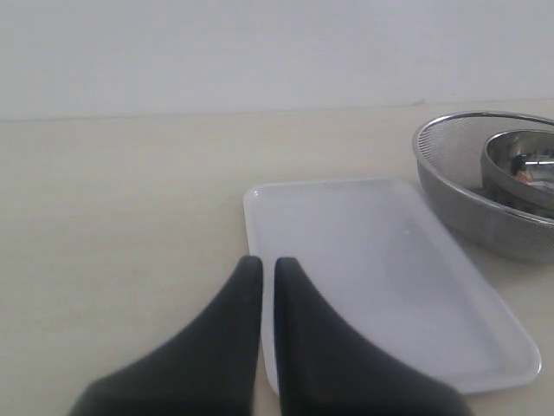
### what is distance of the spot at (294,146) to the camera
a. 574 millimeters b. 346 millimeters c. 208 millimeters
a. 574 millimeters

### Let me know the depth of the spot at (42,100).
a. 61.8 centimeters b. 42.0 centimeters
a. 61.8 centimeters

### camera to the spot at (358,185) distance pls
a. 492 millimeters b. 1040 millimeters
a. 492 millimeters

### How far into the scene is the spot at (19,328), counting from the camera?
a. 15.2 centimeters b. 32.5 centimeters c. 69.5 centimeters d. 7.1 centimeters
b. 32.5 centimeters

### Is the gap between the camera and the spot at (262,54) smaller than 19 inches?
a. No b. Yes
a. No

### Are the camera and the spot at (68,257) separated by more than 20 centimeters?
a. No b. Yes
b. Yes

